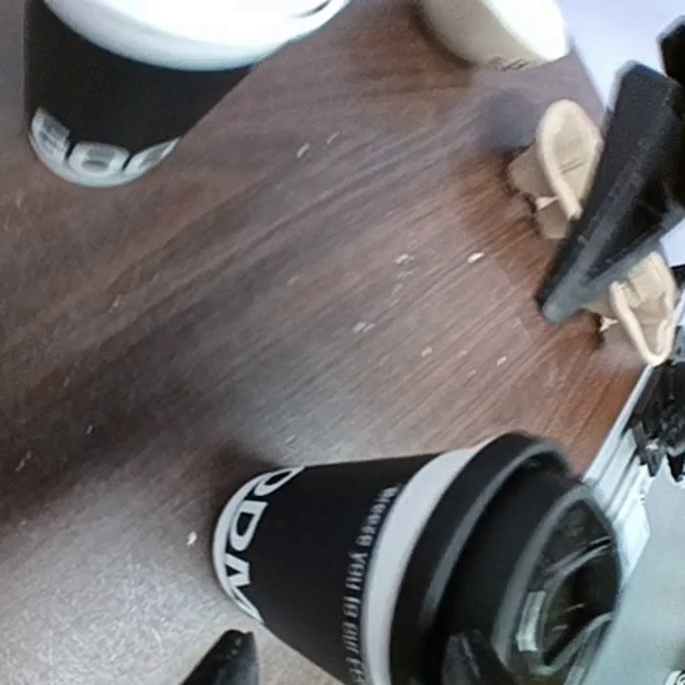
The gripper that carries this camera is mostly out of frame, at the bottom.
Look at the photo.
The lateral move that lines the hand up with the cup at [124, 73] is 2 in left.
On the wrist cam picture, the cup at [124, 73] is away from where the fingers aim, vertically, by 4 in up.
